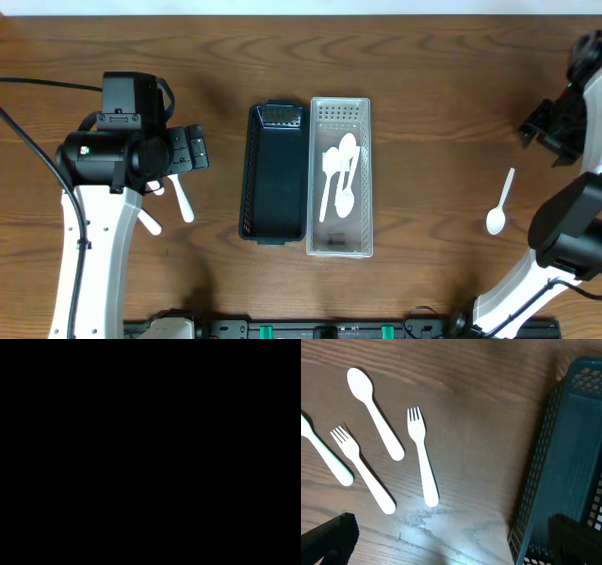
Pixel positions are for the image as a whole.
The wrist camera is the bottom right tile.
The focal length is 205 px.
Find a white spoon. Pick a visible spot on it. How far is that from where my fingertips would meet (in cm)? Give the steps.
Where the fingertips would meet: at (447, 524), depth ~ 9.5 cm
White spoon: at (376, 414), depth ~ 32.5 cm
Forward = object depth - fingertip depth = 32.5 - 9.5 = 23.0 cm
Right of the fingertips ~ -11.7 cm
Down from the fingertips ~ -9.4 cm
Total distance = sqrt(forward**2 + right**2 + down**2) = sqrt(23.0**2 + (-11.7)**2 + (-9.4)**2) = 27.5 cm
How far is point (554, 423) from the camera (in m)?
0.251
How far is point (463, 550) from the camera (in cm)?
33.2
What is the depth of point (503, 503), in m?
0.328
